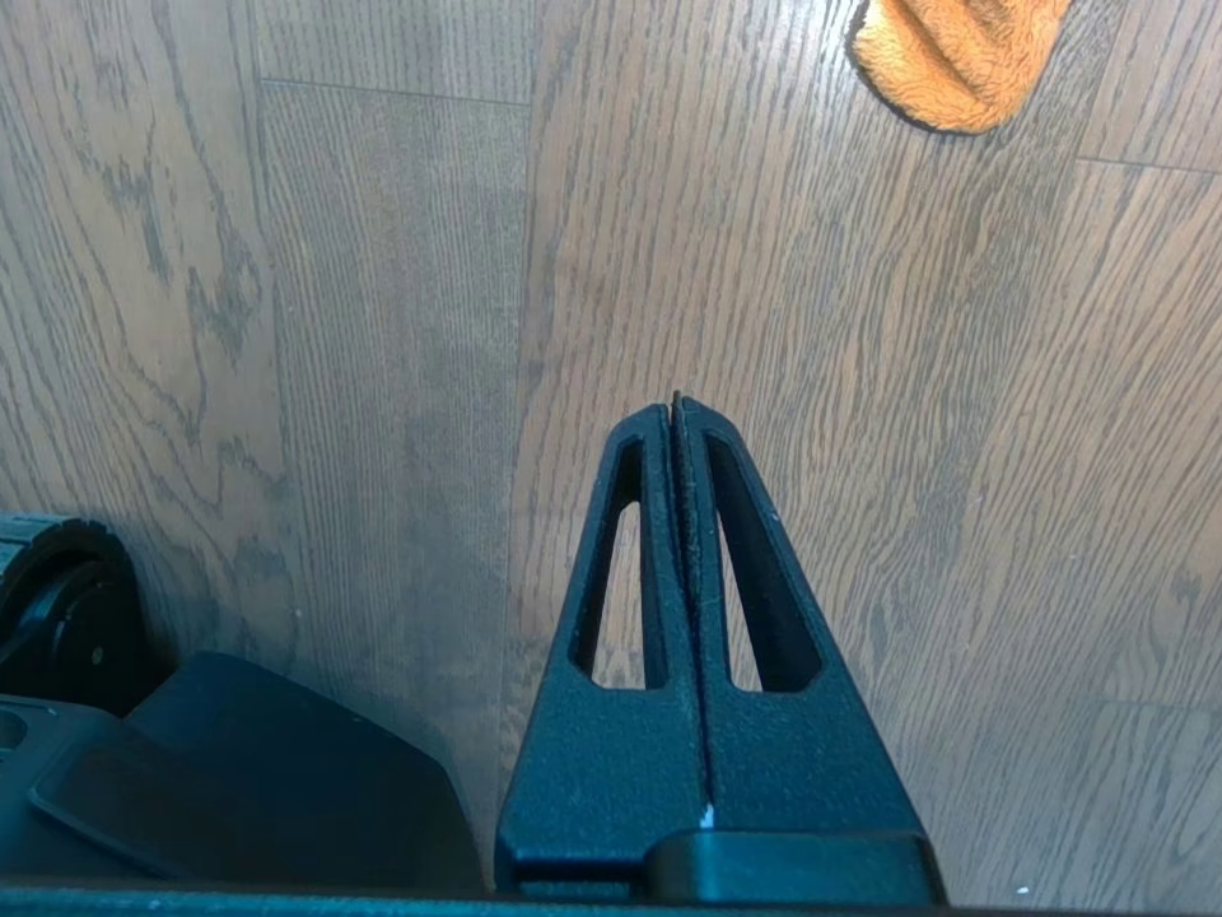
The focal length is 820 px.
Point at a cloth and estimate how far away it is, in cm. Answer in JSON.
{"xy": [950, 52], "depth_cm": 32.8}
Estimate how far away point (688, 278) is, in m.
0.404
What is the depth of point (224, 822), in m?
0.338
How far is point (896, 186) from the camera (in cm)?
37.9
